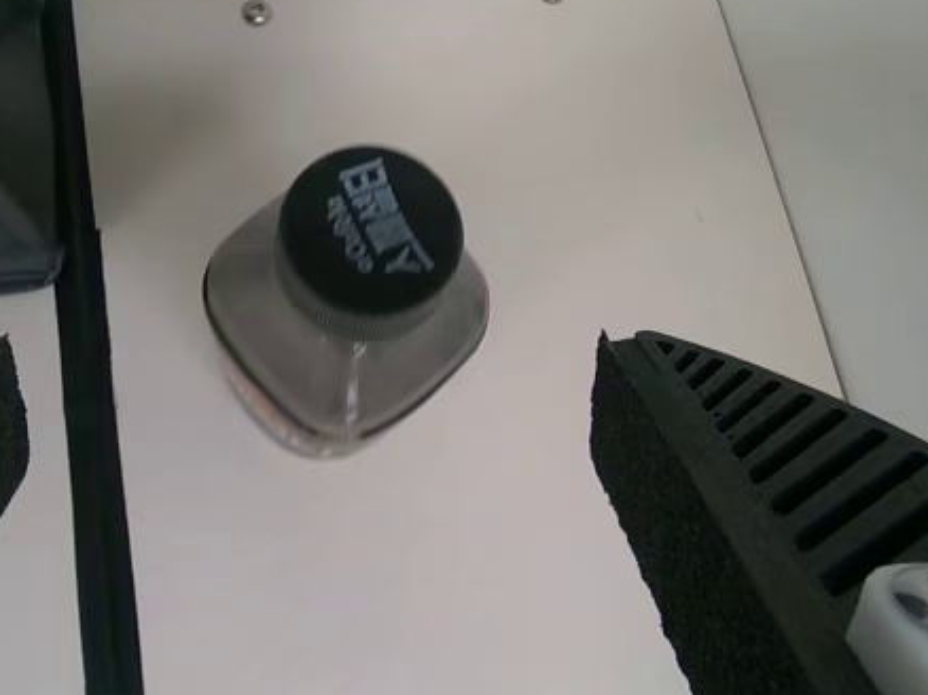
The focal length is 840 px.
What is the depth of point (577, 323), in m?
0.352
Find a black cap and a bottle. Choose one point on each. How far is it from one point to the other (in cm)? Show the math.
Black cap: at (369, 223), depth ≈ 17.4 cm
Bottle: at (346, 297), depth ≈ 16.9 cm
Gap across the image ≈ 1.6 cm
Depth gap = 17.4 − 16.9 = 0.5 cm
Total distance = √(gap across the image² + depth gap²) = √(1.6² + 0.5²) = 1.7 cm
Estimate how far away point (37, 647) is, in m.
0.292
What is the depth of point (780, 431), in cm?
8.8
